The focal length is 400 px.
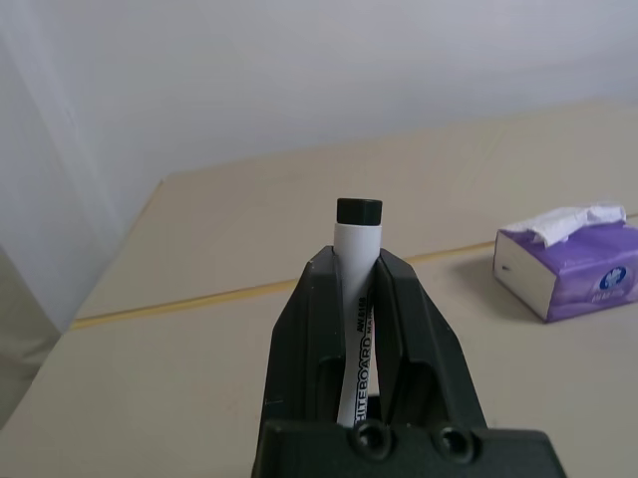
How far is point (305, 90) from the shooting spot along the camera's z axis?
991 millimetres

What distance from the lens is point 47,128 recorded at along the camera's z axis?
94.5cm

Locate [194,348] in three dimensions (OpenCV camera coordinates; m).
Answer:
(-0.131, 0.114, 0.414)

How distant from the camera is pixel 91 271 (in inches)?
43.02

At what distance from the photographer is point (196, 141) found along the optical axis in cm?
100.4

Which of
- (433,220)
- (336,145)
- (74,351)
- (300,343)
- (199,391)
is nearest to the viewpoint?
(300,343)

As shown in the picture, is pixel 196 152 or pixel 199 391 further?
pixel 196 152

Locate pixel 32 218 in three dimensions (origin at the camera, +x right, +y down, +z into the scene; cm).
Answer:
(-73.9, -5.6, 100.4)

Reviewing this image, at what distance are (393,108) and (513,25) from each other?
0.363 m

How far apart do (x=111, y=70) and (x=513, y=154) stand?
2.973ft

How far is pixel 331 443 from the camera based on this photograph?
0.058m

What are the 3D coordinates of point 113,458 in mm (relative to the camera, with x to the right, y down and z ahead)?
(-166, 177, 314)

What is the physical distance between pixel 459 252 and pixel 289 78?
2.237 ft

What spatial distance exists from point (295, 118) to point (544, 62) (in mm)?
685

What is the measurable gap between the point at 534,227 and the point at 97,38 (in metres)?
0.981

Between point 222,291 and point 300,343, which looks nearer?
point 300,343

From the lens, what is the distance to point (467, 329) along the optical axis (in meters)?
0.384

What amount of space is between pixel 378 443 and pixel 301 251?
0.495m

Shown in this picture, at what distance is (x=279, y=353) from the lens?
8.5cm

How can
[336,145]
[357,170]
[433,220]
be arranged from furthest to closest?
[336,145], [357,170], [433,220]

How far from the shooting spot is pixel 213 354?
40.3 cm

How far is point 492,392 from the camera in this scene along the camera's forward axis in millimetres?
319

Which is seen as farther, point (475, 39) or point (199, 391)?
point (475, 39)
